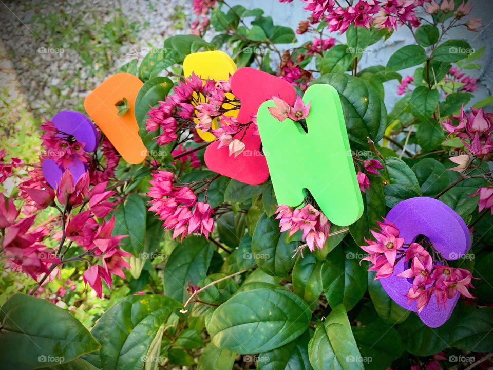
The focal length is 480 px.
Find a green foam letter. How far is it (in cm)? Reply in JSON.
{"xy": [313, 156], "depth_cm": 29.7}
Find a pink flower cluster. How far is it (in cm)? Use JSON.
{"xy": [418, 270], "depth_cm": 28.1}
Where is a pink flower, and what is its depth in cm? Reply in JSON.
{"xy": [201, 220], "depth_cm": 34.3}
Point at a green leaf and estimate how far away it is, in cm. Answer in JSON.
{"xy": [259, 320], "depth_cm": 35.7}
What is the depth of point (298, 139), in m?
0.301
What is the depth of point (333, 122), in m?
0.278
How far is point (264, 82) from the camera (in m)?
0.322
